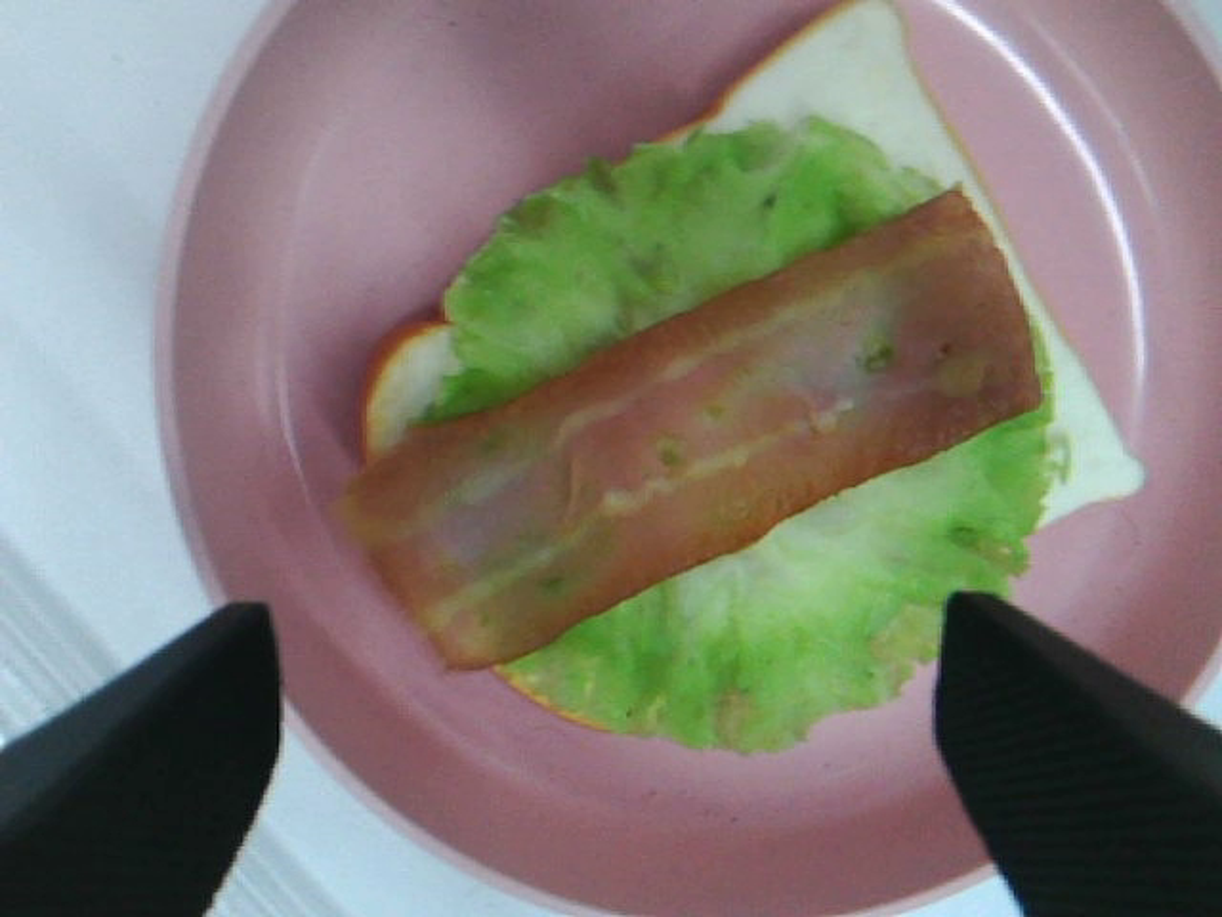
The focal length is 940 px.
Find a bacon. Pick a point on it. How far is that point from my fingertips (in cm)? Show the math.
Where the fingertips would meet: at (606, 664), depth ≈ 12.1 cm
Bacon: at (510, 520), depth ≈ 16.4 cm
Forward = object depth - fingertip depth = 16.4 - 12.1 = 4.3 cm
Right of the fingertips ≈ -1.7 cm
Down from the fingertips ≈ -1.4 cm
Straight-line distance = √(forward² + right² + down²) = √(4.3² + (-1.7)² + (-1.4)²) = 4.8 cm
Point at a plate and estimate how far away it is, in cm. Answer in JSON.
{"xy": [375, 128], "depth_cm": 18.0}
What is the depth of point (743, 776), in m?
0.206
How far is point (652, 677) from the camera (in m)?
0.179
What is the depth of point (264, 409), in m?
0.181
